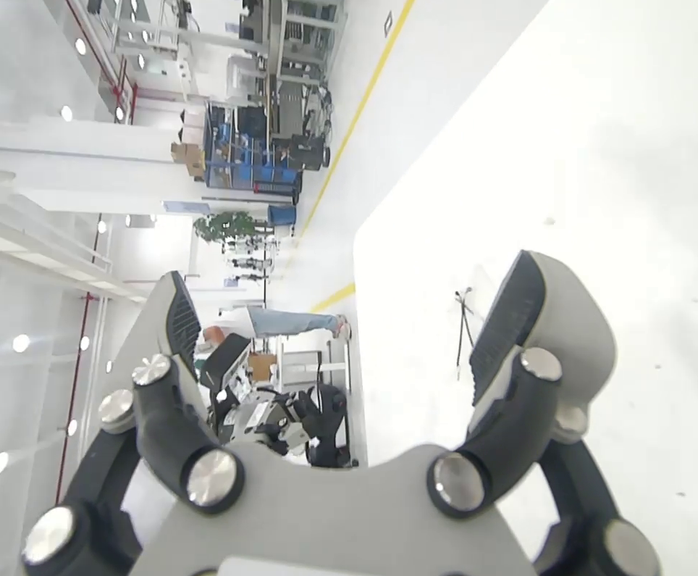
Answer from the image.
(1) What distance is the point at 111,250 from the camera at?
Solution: Looks like 5890 millimeters.
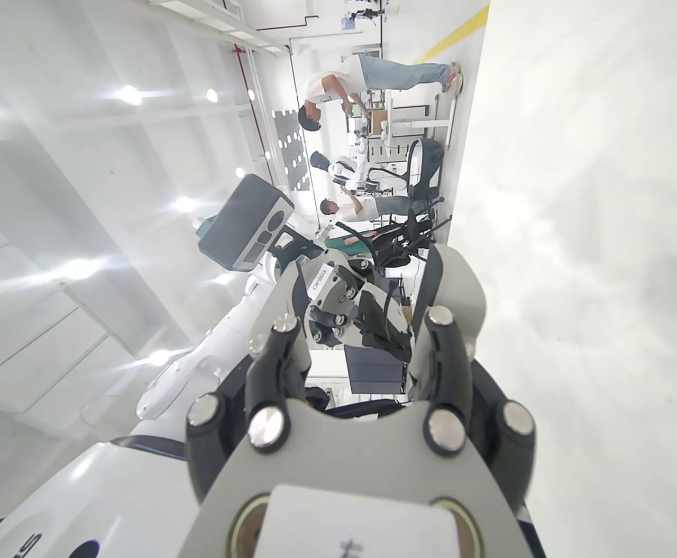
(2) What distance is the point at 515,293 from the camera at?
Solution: Looks like 256 millimeters.
